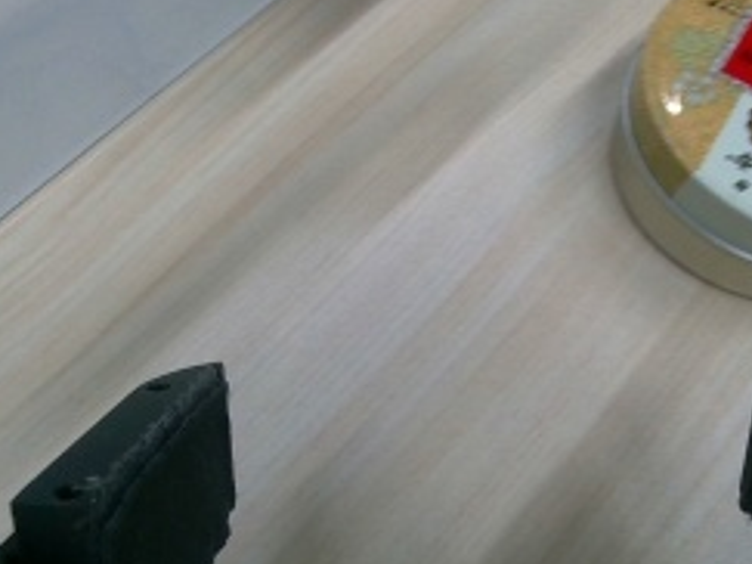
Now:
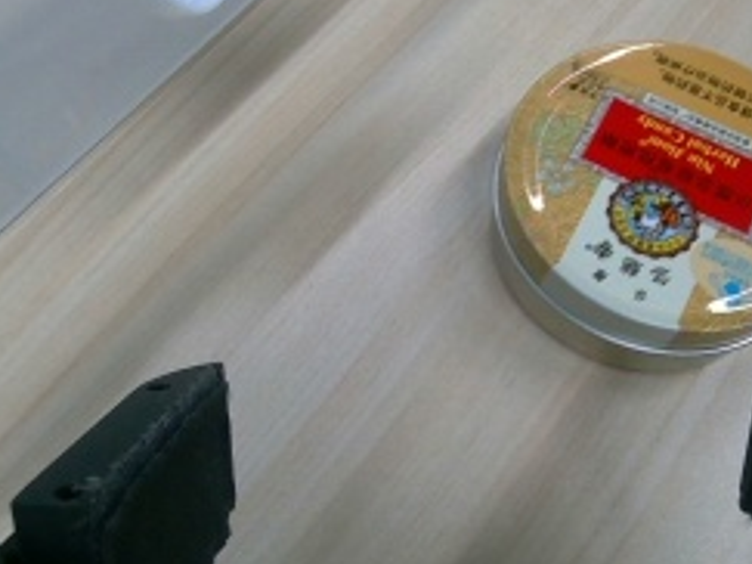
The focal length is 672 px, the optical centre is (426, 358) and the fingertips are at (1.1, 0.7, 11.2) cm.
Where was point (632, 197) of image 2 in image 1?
out of view
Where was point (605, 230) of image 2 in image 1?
[746, 143]
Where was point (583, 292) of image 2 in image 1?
[724, 200]
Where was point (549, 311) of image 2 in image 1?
[679, 227]
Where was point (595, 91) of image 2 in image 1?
[735, 9]
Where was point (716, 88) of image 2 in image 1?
out of view
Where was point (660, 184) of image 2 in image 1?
out of view
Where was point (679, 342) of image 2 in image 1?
out of view
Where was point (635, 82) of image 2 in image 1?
out of view
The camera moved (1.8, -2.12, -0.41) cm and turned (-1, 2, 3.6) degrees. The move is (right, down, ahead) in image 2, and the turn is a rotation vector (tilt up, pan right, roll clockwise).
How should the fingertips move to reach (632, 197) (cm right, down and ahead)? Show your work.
Same point in image 1: out of view, so can't triangulate
Estimated depth ≈ 13.2 cm
Right of the camera = (x - centre x) × depth / focal length = (632 - 426) × 13.2 / 672 = 4.0 cm
Down from the camera = (y - centre y) × depth / focal length = (197 - 358) × 13.2 / 672 = -3.2 cm
From the fingertips = (right, down, depth) - fingertips = (4.0, -3.2, 13.2) - (1.1, 0.7, 11.2) = (2.9, -3.9, 2.0) cm
Between the fingers? no
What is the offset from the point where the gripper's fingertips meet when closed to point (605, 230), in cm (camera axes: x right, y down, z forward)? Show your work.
Same point in image 1: (746, 143)
Lens distortion: small
Corrected for the turn = (746, 143) rotated by (1, -2, -3.6) degrees = (705, 115)
Parallax in y = 115 - 230 = -115 px
Pixels from centre = 115 - 358 = -243 px
Depth = (focal length × move down - pixels from centre × move ahead) / parallax = (672 × (-2.12) - (-243) × (-0.41)) / (-115) = (-1424.64 - 99.63) / (-115) = -1524.27 / (-115) = 13.3 cm
Right of the camera = (x - centre x) × depth / focal length = (605 - 426) × 13.3 / 672 = 3.5 cm
Down from the camera = (y - centre y) × depth / focal length = (230 - 358) × 13.3 / 672 = -2.5 cm
From the fingertips = (right, down, depth) - fingertips = (3.5, -2.5, 13.3) - (1.1, 0.7, 11.2) = (2.4, -3.2, 2.1) cm
Between the fingers? no
